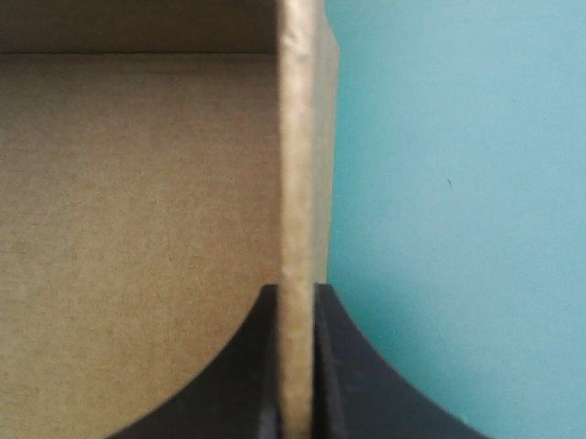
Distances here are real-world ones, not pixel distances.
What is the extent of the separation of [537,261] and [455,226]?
0.059 metres

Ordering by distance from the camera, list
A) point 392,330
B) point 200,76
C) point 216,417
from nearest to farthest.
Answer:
point 216,417, point 200,76, point 392,330

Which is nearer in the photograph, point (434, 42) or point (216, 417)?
point (216, 417)

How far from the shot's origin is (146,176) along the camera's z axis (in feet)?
0.562

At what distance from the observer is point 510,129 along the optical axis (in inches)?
14.27

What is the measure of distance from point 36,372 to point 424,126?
32.2cm

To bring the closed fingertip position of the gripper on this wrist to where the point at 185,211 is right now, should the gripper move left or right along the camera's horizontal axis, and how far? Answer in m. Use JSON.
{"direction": "left", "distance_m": 0.042}

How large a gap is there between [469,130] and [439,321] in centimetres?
15.6

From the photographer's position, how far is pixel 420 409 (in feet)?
0.221

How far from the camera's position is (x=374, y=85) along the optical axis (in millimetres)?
412

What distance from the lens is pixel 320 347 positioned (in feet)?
0.288

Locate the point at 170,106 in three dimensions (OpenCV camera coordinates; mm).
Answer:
(-45, -34, 169)

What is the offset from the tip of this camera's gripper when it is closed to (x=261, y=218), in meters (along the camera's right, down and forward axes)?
(-0.013, -0.025, 0.048)

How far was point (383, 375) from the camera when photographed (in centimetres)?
7.8

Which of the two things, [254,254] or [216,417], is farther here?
[254,254]

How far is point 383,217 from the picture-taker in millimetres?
366

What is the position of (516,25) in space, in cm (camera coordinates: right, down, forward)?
(19.4, -15.0, 39.4)

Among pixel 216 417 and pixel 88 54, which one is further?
pixel 88 54

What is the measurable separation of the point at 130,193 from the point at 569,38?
0.378 meters

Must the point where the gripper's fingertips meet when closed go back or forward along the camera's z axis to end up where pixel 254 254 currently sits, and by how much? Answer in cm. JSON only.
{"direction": "forward", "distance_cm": 4.9}

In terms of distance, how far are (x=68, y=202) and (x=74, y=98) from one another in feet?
0.130

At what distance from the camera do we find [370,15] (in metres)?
0.440

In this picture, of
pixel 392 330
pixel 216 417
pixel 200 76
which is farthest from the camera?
pixel 392 330

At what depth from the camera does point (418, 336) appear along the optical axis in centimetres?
32.5

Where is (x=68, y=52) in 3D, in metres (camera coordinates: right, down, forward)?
(-0.082, -0.054, 0.167)

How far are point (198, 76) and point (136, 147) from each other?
0.035 metres

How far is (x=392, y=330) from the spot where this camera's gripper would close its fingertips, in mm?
230
